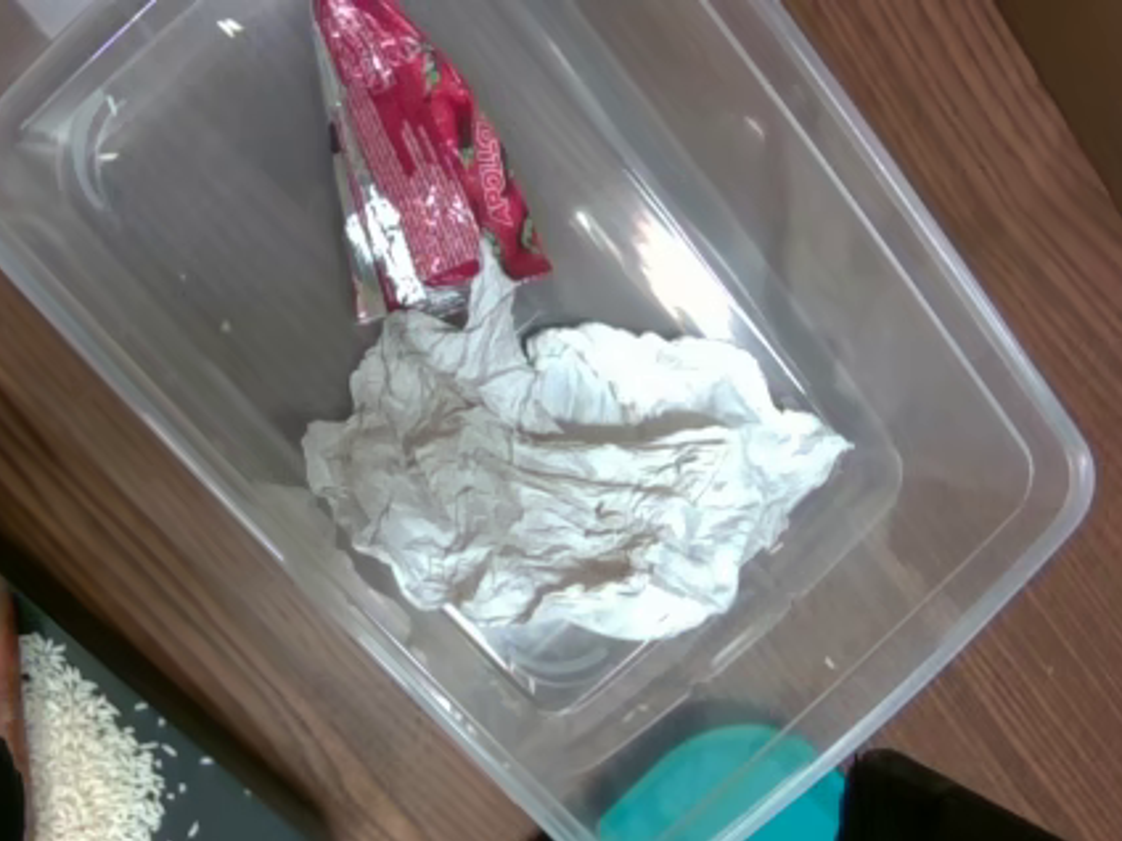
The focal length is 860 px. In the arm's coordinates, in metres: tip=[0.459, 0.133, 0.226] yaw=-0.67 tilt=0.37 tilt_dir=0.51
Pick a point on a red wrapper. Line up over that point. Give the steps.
Red wrapper: pixel (427, 186)
Going straight down, the gripper lands at: (348, 516)
Error right in the image ≈ 0.025 m
Error up in the image ≈ 0.105 m
Image right, in the arm's axes = (cos(yaw), sin(yaw)) = (cos(-0.67), sin(-0.67)) = (0.784, -0.621)
Image up, in the arm's axes = (-sin(yaw), cos(yaw)) = (0.621, 0.784)
Move = error right × image right + error up × image up = 0.025 × (0.784, -0.621) + 0.105 × (0.621, 0.784) = (0.085, 0.067) m
Target = tip + move = (0.459, 0.133) + (0.085, 0.067) = (0.544, 0.200) m
Distance to move = √(0.085² + 0.067²) = 0.108 m
Lined up before the move (within 0.02 m)? 0.108 ≥ 0.02, so no
